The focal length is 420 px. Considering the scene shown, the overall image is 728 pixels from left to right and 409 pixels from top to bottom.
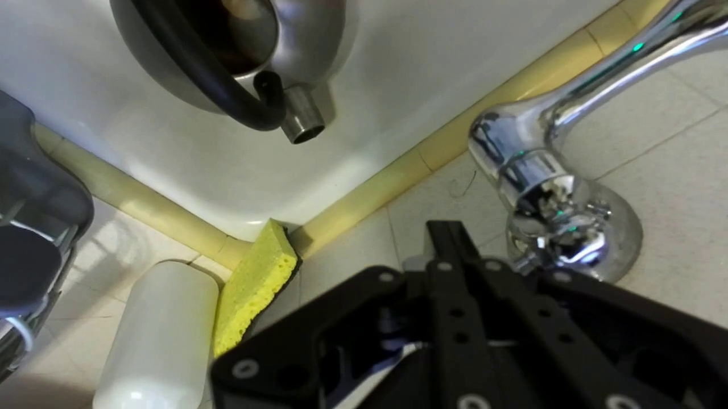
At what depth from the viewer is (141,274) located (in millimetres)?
401

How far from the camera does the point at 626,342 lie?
104 mm

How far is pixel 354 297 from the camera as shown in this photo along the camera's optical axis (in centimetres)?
11.0

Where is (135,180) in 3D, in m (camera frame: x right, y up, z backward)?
(-0.197, 0.022, -0.355)

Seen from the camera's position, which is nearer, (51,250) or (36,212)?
(51,250)

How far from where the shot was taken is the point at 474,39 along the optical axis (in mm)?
350

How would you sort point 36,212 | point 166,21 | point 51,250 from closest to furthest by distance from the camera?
point 166,21
point 51,250
point 36,212

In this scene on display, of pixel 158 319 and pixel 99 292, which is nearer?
pixel 158 319

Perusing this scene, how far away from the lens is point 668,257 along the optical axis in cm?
21.4

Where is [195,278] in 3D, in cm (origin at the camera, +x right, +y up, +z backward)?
(-16.2, -6.9, -39.6)

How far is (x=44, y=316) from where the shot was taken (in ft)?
0.945

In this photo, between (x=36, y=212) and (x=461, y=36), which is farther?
(x=461, y=36)

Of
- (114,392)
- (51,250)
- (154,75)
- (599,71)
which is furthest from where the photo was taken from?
(154,75)

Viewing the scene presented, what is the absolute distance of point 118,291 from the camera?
0.410 metres

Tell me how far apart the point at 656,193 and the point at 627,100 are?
0.250 feet

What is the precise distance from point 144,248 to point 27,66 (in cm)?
16.7

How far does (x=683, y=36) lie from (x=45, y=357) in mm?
597

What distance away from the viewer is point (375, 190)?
388mm

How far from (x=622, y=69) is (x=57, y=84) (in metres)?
0.378

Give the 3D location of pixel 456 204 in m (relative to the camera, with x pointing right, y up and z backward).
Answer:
(0.072, 0.001, -0.334)

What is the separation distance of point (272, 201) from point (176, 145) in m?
0.101

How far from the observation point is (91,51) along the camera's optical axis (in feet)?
1.183

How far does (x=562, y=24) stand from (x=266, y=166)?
28.7cm
